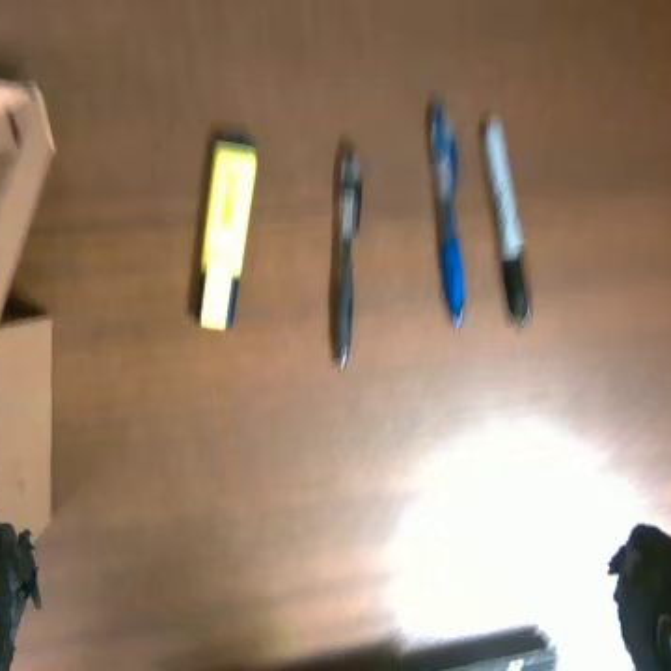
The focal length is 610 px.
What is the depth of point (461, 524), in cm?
43.2
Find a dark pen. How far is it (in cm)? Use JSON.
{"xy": [349, 161], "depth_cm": 39.4}
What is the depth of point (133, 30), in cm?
37.2
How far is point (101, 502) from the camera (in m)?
0.40
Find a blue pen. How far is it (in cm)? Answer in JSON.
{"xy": [444, 140], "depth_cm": 40.0}
